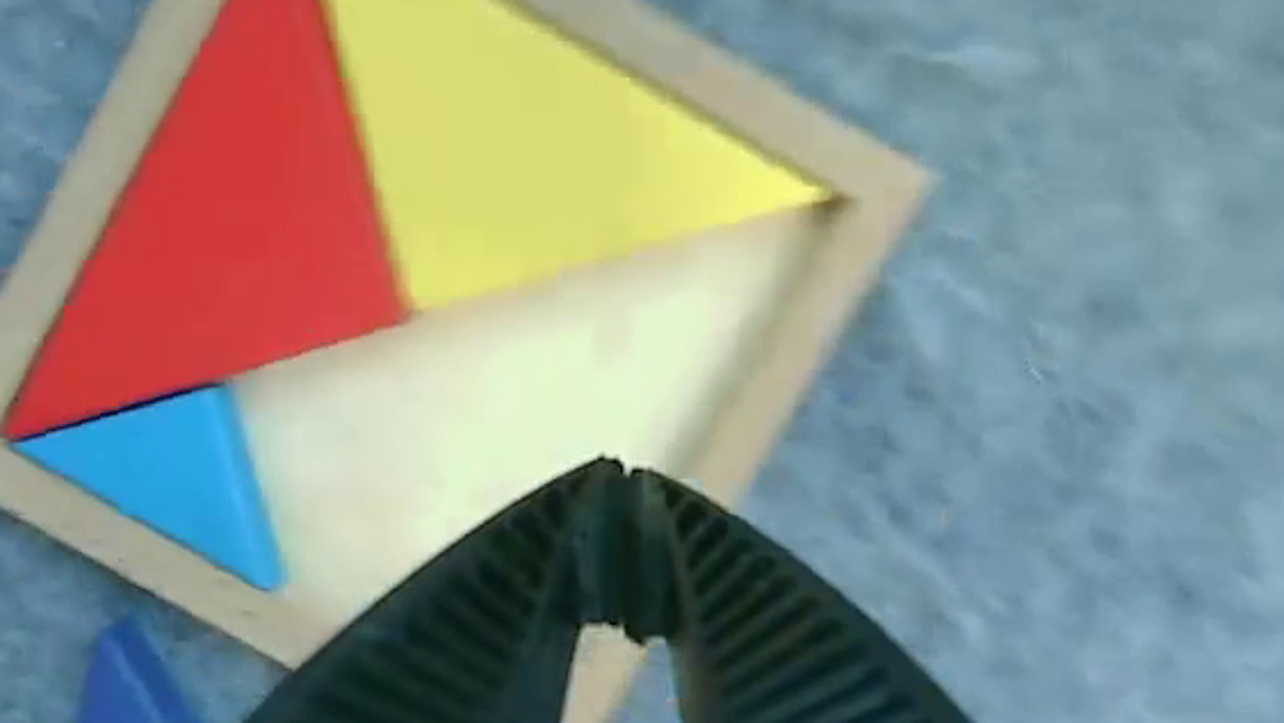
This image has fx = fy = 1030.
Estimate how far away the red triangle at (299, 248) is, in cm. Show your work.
True size: about 4.6 cm
Opposite edges: (139, 164), (402, 303)
Size in the image = sqrt((402 - 139)^2 + (303 - 164)^2) = 297 px
Depth = focal length * true size / size in the image = 1030 * 4.6 / 297 = 16.0 cm
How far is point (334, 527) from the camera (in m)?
0.17
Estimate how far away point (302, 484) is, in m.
0.17
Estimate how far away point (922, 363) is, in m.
0.17
